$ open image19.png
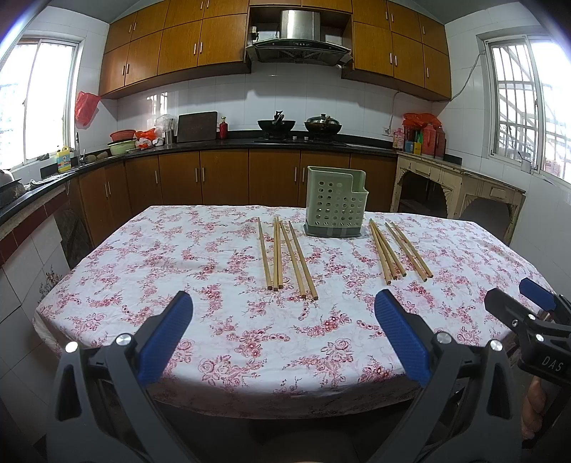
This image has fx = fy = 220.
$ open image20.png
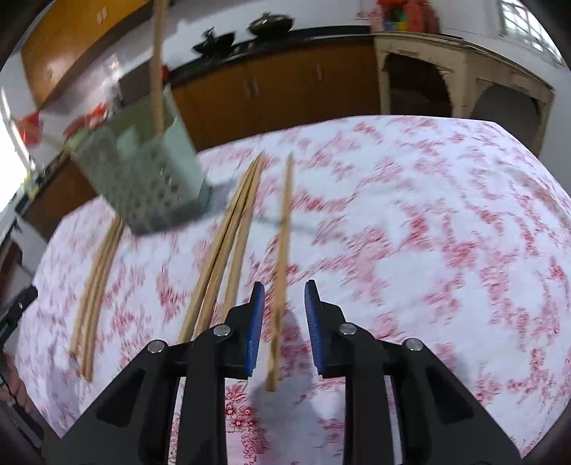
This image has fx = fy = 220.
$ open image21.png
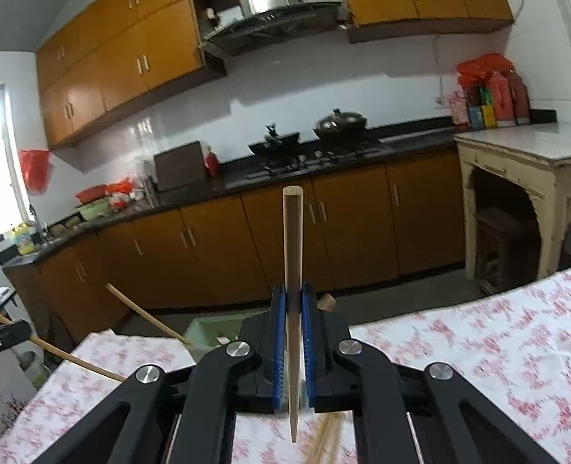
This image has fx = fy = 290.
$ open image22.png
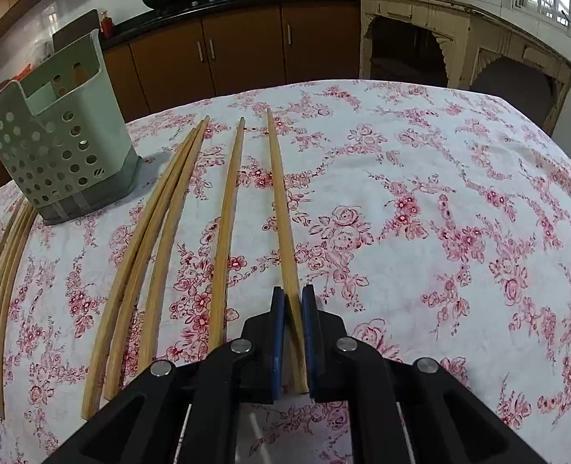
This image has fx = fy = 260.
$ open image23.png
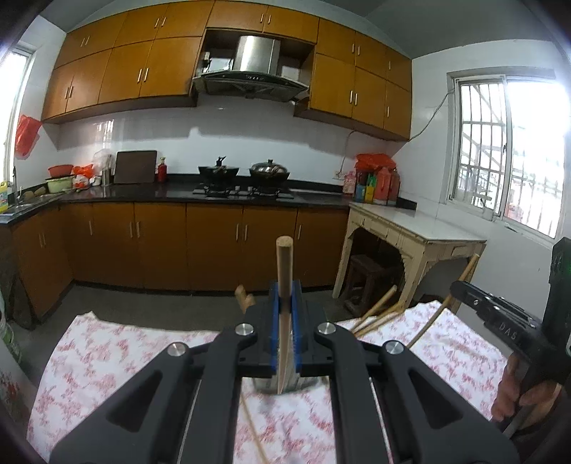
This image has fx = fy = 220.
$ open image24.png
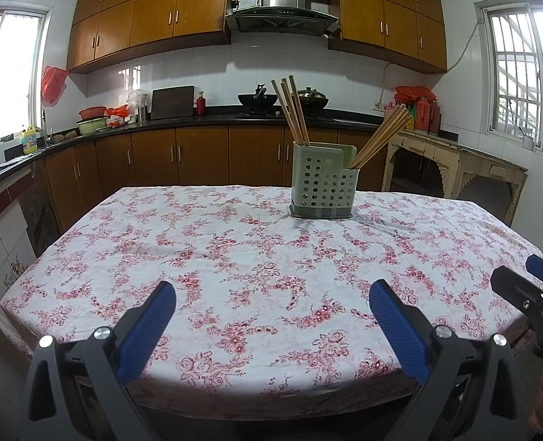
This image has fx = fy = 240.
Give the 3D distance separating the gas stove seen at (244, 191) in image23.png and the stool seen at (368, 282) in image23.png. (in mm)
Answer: 1065 mm
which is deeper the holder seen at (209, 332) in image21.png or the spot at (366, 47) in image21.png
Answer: the spot at (366, 47) in image21.png
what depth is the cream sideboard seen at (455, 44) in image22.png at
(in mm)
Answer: 470 mm
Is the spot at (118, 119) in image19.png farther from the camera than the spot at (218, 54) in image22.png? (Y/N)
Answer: Y
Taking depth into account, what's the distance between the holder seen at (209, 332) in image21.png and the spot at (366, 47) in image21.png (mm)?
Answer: 1960 mm
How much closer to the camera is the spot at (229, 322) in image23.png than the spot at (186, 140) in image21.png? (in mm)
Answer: 674 mm
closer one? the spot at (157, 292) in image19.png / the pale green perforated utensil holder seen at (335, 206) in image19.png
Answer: the spot at (157, 292) in image19.png
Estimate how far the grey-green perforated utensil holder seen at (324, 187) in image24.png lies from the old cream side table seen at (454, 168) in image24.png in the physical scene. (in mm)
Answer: 882 mm
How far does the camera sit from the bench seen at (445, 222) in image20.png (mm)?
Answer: 165 mm
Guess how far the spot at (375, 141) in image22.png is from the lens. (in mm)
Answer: 220 mm
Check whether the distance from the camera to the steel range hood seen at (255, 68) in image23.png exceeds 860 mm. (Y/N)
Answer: Y
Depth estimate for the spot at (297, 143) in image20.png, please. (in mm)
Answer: 303 mm
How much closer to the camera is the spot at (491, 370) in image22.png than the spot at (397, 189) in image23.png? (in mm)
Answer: 1873 mm
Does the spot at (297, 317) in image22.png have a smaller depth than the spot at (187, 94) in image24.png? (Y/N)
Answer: Y
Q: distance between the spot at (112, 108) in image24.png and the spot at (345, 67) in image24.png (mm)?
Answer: 2271 mm
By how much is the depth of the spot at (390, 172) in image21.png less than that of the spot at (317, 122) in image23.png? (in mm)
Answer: 536 mm
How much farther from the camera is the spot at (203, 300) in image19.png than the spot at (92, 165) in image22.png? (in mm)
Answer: 118 mm
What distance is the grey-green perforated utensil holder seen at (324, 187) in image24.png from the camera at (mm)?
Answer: 442 mm
